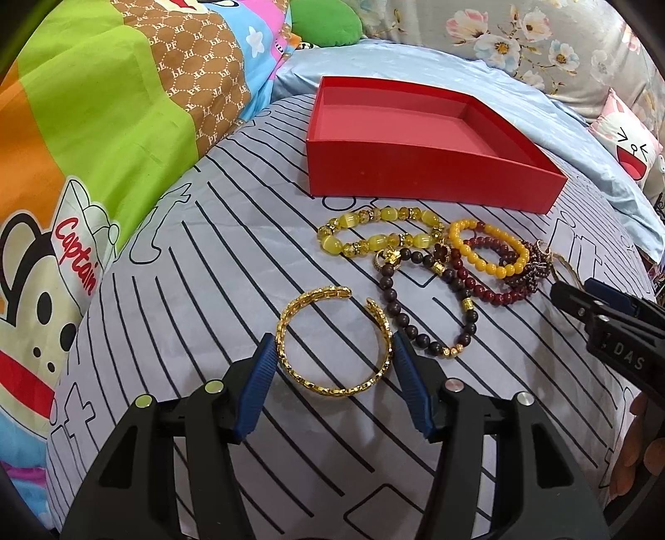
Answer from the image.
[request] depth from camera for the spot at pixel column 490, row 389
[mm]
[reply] 110 mm
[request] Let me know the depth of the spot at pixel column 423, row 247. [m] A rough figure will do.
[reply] 0.16 m
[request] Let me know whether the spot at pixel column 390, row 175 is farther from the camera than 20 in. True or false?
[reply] false
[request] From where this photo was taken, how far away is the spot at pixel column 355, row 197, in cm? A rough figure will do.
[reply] 19 cm
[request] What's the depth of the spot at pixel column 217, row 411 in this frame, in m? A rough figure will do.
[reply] 0.06 m
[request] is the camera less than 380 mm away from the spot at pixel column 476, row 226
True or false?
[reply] true
